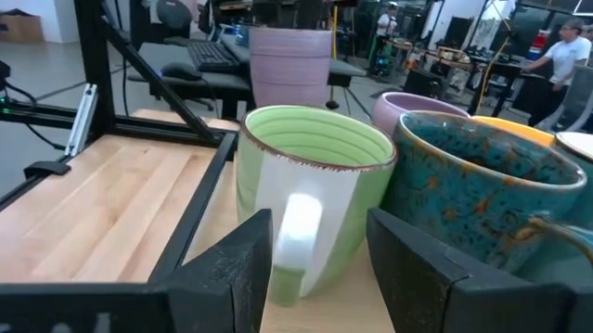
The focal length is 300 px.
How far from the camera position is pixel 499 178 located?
130mm

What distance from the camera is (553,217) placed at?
0.443 feet

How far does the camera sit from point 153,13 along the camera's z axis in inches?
137.44

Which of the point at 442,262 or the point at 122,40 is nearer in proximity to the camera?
the point at 442,262

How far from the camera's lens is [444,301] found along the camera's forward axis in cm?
6.1

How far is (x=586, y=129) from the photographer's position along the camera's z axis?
8.477ft

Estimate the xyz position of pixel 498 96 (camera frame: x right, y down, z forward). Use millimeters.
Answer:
(2544, -888, 3759)

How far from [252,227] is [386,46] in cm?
563.1

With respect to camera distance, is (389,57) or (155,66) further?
(389,57)

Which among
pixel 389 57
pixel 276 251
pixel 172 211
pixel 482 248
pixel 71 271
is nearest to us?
pixel 276 251

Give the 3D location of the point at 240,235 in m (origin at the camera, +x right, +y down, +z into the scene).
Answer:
(-0.015, 0.018, 0.080)

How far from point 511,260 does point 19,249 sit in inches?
19.48

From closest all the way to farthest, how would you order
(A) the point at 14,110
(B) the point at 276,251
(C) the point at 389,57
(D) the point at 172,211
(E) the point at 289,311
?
1. (B) the point at 276,251
2. (E) the point at 289,311
3. (D) the point at 172,211
4. (A) the point at 14,110
5. (C) the point at 389,57

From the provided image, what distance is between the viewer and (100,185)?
0.49m

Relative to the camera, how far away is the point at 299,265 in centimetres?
11.7

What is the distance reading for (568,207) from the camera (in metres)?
0.14

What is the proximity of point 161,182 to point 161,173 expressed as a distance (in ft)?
0.10

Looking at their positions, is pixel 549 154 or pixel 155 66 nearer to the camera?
pixel 549 154

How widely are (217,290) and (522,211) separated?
14.3 centimetres

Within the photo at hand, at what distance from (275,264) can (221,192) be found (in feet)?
0.58

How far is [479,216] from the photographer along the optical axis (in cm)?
14.1

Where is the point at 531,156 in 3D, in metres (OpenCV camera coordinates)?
(0.145, -0.006, 0.184)

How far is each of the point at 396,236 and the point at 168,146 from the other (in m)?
0.65
